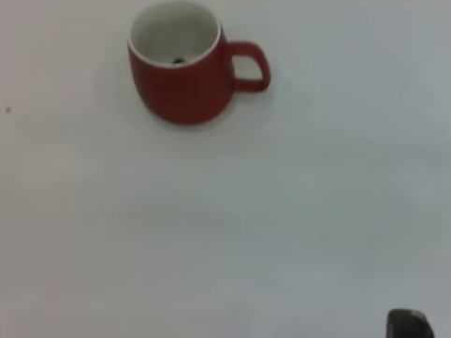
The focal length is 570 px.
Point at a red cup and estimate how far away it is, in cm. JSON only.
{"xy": [181, 53], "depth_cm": 56.9}
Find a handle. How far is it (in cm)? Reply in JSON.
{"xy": [246, 49], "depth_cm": 51.6}
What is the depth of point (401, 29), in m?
0.61
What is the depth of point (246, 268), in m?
0.48
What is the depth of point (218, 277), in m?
0.48
